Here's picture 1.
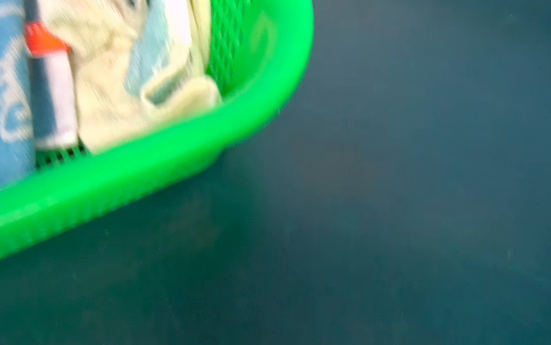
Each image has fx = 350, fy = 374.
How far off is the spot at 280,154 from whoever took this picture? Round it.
24 cm

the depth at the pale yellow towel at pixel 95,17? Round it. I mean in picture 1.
21 cm

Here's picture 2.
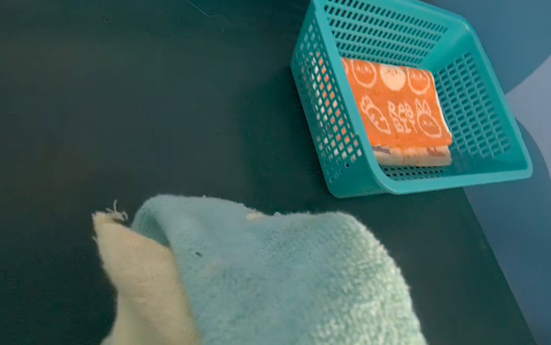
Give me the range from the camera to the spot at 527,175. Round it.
48 cm

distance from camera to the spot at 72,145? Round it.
31 cm

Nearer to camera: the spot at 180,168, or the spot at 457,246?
the spot at 180,168

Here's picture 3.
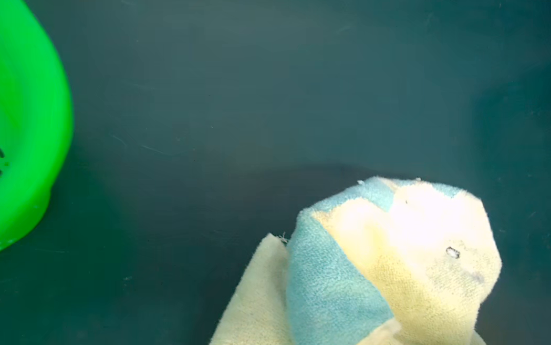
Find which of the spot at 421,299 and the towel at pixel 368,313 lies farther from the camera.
the spot at 421,299

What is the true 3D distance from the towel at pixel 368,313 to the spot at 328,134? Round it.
14 cm

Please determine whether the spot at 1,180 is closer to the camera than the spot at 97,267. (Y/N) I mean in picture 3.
Y

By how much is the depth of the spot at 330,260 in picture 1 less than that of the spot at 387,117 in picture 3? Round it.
9 cm

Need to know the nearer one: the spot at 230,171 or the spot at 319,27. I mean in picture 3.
the spot at 230,171

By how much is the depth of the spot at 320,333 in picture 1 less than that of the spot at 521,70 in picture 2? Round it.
36 cm

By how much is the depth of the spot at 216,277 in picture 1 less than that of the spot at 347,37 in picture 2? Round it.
31 cm

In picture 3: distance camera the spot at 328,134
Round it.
29 cm

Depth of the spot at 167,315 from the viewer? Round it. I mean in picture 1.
19 cm

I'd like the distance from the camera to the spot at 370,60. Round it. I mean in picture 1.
28 cm

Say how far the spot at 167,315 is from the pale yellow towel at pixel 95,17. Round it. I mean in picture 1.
17 cm

